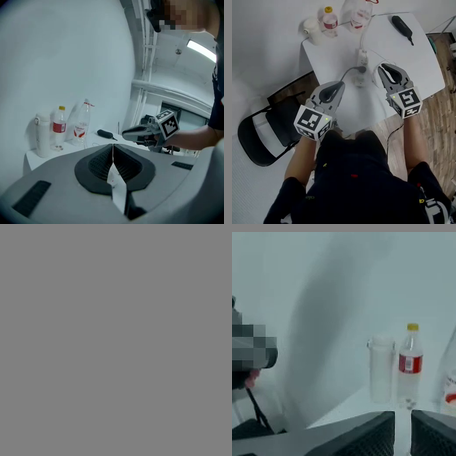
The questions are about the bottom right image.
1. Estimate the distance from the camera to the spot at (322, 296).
approx. 61.6 centimeters
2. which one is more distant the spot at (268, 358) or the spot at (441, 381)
the spot at (441, 381)
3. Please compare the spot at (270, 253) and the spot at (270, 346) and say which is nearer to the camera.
the spot at (270, 346)
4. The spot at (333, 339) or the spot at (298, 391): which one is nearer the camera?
the spot at (333, 339)
